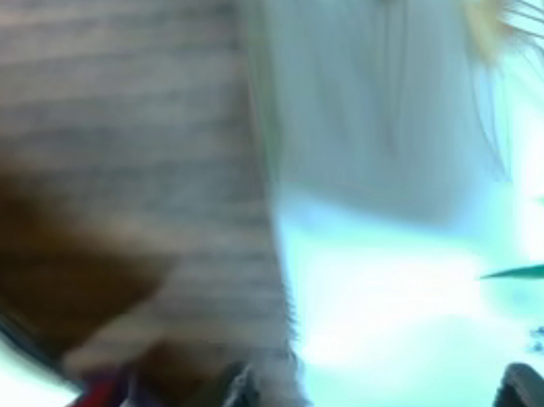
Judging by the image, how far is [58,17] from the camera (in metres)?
0.146

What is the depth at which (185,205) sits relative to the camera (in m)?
0.157

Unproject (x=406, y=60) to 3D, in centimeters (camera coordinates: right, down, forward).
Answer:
(1.9, -2.0, 9.1)

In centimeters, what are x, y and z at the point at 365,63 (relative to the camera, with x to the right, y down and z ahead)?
(1.3, -2.0, 9.3)

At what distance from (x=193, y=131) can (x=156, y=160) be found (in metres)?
0.011

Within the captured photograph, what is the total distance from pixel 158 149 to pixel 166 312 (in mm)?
40

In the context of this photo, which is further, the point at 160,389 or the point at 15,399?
the point at 160,389

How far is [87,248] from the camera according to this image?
16.3 centimetres

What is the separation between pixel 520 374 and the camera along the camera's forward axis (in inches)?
3.35

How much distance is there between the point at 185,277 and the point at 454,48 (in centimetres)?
9.4

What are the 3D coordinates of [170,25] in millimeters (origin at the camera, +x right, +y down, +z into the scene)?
(-21, -38, 145)

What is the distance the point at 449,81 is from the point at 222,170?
7.3 cm

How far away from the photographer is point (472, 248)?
3.83 inches

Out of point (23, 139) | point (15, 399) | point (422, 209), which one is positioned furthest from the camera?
point (23, 139)

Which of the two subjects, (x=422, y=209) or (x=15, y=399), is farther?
(x=15, y=399)

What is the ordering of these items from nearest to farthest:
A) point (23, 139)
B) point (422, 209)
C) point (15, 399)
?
point (422, 209) < point (15, 399) < point (23, 139)

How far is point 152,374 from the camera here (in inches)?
6.76

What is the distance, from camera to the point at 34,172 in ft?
0.518

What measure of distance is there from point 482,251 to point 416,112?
0.023 metres

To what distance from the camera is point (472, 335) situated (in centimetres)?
10.1

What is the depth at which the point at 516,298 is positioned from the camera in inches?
3.87

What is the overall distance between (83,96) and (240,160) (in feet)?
0.119
